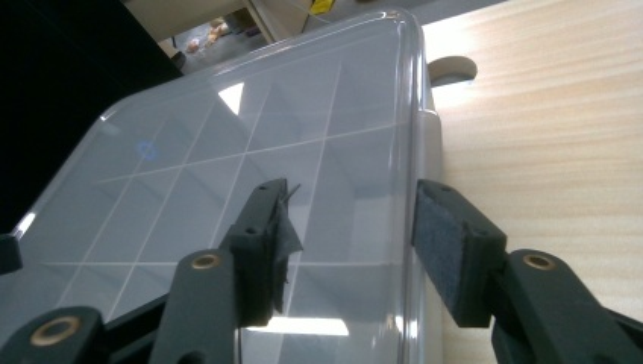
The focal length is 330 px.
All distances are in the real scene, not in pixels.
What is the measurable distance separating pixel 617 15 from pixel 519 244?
196mm

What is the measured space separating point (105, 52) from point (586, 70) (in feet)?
3.990

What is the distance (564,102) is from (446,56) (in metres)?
0.104

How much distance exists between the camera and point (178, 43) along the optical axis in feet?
7.324

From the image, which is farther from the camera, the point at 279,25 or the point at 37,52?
the point at 279,25

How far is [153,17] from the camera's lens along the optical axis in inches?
55.82

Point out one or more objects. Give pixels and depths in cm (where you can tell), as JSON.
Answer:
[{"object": "box", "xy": [250, 144]}, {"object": "small notch", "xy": [451, 72], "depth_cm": 29.0}]

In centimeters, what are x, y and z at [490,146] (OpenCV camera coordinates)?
(11.4, -2.4, 22.0)

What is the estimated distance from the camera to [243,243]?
7.3 centimetres

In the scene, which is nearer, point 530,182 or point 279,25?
point 530,182

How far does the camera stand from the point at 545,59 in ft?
0.795

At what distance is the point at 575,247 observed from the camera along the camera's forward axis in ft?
0.548

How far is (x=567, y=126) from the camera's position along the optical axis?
0.206m

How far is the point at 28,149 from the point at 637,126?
1163 millimetres

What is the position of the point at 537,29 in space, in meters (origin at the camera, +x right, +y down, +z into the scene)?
(0.173, -0.122, 0.262)

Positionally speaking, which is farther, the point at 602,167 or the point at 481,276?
the point at 602,167

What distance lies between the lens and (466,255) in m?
0.074

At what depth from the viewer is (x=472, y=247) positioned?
73 mm
